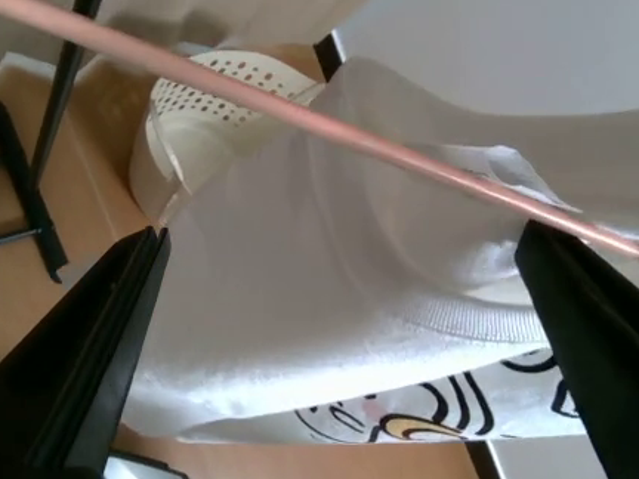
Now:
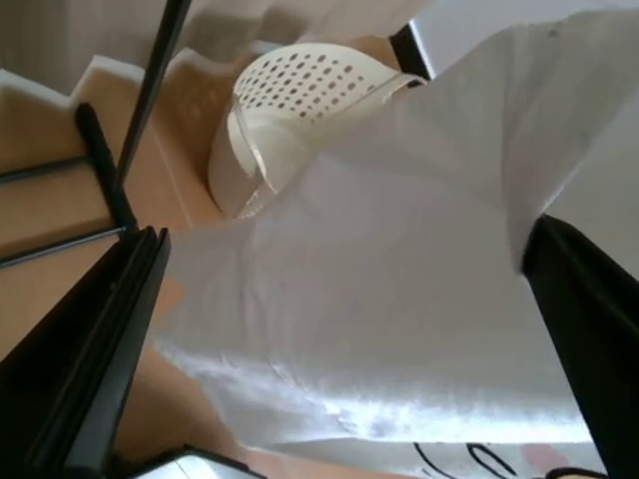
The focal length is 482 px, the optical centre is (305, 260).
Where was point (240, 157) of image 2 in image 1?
[158, 160]
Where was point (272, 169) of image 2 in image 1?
[192, 172]
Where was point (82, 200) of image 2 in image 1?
out of view
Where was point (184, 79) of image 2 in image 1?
[104, 79]
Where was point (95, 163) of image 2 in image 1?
[8, 163]
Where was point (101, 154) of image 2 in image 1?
[14, 153]
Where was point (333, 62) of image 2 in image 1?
[253, 69]
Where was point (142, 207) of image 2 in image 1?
[59, 209]
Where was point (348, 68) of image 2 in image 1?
[268, 76]
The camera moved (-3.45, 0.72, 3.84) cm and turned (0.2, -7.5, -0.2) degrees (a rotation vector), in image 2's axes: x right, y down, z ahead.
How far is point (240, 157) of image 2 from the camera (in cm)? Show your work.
Same point in image 1: (158, 160)
Lens distortion: small
Corrected for the turn = (158, 160) rotated by (-0.2, 7.5, 0.2) degrees = (225, 164)
Parallax in x = 225 - 240 = -15 px
Pixels from centre = 225 - 305 = -80 px
Depth = (focal length * move right - pixels from centre * move ahead) / parallax = (482 * (-3.45) - (-80) * 3.84) / (-15) = (-1662.9 - (-307.2)) / (-15) = -1355.7 / (-15) = 90.4 cm
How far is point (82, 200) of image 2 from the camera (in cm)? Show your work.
Same point in image 1: out of view, so can't triangulate
Depth ~ 101.3 cm
